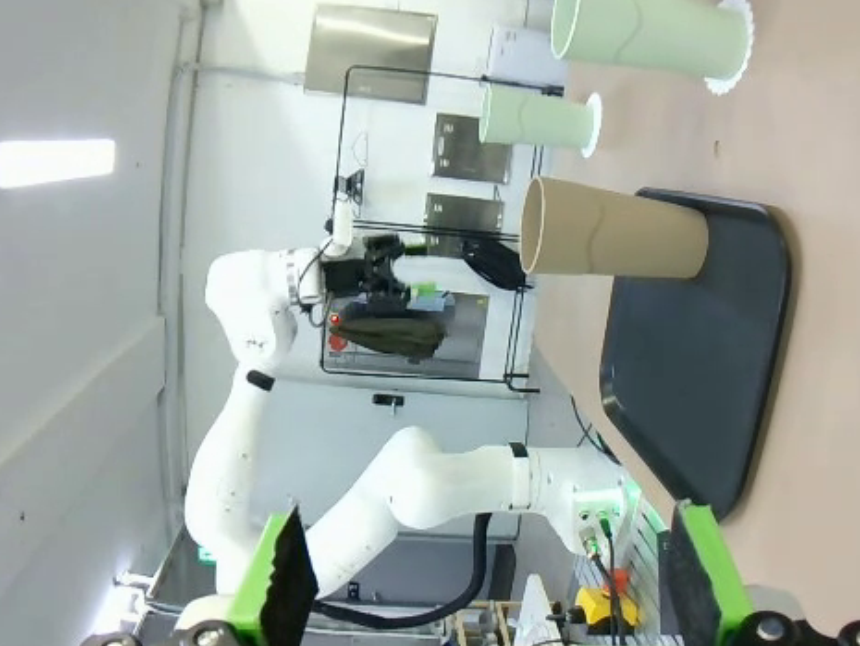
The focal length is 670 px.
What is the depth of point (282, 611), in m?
0.118
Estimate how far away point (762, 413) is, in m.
0.465
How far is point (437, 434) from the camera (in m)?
4.538
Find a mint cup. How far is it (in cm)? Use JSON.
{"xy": [613, 21], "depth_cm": 48.1}
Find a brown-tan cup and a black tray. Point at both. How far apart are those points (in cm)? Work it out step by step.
Brown-tan cup: pixel (579, 230), depth ≈ 54.5 cm
Black tray: pixel (690, 347), depth ≈ 59.8 cm
Gap in the image plane ≈ 14.8 cm
Depth gap = 59.8 - 54.5 = 5.3 cm
Straight-line distance = √(gap in the image plane² + depth gap²) = √(14.8² + 5.3²) = 15.7 cm
